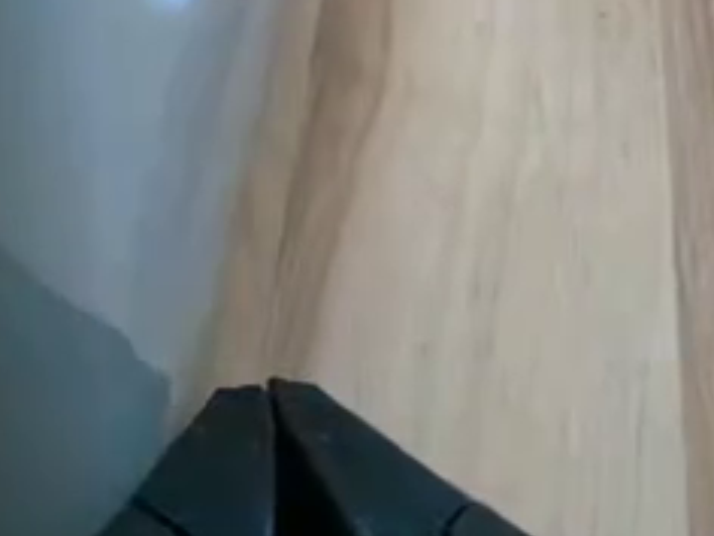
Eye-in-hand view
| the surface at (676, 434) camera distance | 12 centimetres |
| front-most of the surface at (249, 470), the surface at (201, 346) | The surface at (249, 470) |
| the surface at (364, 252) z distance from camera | 12 centimetres |
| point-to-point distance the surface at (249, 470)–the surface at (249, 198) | 5 centimetres |
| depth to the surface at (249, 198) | 13 centimetres |
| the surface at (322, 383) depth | 12 centimetres |
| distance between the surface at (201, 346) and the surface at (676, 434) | 5 centimetres |
